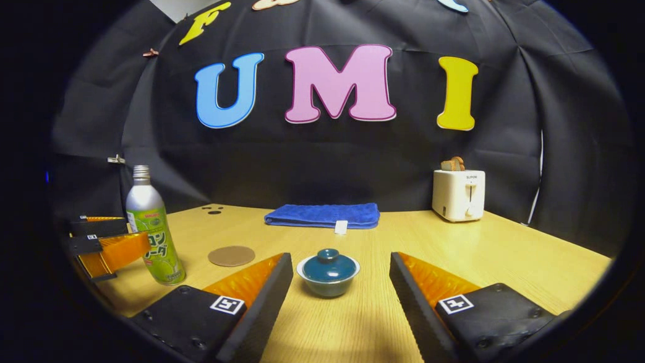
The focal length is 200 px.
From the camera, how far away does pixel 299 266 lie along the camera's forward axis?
24.2 cm

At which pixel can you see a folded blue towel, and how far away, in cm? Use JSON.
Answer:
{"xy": [322, 215], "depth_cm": 62.5}

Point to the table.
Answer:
(500,253)

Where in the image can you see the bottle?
[154,230]

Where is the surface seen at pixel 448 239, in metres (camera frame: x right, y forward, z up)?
(0.293, 0.381, -0.161)

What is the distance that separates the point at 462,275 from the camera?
22.4 cm

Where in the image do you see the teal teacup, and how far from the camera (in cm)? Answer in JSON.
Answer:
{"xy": [328, 271], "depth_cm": 21.9}

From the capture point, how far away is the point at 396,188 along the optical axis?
0.682m

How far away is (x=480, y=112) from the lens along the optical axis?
0.508 m

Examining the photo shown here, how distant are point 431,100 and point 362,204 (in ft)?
1.632

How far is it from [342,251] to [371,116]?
48.1 centimetres

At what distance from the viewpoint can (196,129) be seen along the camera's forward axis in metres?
0.704

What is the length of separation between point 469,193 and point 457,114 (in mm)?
325

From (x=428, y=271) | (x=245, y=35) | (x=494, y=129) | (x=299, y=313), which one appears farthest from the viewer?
(x=245, y=35)

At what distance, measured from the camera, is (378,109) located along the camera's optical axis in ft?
1.952

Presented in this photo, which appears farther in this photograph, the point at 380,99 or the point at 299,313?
the point at 380,99

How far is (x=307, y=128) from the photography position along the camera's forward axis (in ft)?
2.162

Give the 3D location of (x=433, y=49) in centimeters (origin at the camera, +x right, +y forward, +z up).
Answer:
(38.5, 46.9, 53.5)

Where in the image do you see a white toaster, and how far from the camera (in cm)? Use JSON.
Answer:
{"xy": [458, 193], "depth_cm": 46.2}

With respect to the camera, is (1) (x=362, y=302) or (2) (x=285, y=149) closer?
(1) (x=362, y=302)

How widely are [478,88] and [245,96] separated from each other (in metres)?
0.875

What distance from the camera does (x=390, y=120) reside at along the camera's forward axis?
60.2 centimetres
